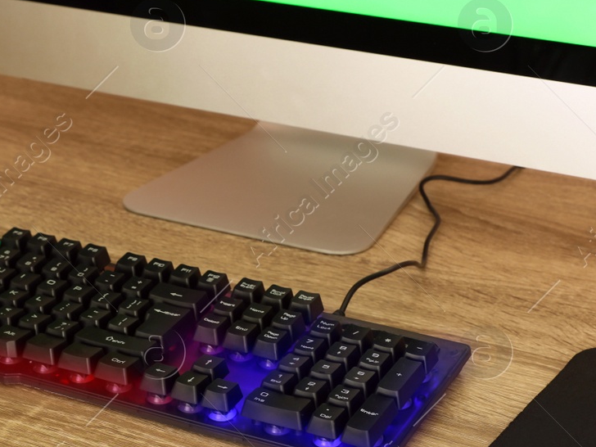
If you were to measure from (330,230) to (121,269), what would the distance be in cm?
20

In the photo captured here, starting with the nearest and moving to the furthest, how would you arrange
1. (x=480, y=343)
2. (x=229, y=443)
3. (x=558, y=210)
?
(x=229, y=443) < (x=480, y=343) < (x=558, y=210)

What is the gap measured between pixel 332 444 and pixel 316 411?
2 centimetres

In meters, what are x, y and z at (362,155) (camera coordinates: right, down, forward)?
(0.06, -0.06, 0.97)

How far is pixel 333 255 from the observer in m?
0.84

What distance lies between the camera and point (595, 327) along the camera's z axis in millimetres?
738

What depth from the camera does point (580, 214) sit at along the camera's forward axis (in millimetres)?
912

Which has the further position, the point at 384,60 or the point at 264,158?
the point at 264,158

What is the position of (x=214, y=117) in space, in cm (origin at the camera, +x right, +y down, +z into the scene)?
(-9, -11, 112)

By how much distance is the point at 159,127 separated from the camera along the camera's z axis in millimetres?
1092

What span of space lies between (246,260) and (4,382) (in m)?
0.23

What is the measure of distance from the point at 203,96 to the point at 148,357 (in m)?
0.30

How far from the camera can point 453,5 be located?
30.7 inches

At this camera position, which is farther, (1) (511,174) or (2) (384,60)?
(1) (511,174)

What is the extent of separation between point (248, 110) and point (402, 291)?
0.66 feet

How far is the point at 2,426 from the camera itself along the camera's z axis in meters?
0.62

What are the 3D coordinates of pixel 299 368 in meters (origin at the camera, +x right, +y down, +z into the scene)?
(0.00, 0.08, 0.62)

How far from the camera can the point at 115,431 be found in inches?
24.5

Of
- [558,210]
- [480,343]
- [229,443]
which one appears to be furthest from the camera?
[558,210]

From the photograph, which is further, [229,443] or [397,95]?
[397,95]

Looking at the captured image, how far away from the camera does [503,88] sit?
0.77m

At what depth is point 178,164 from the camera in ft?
3.30

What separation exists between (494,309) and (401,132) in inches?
6.0
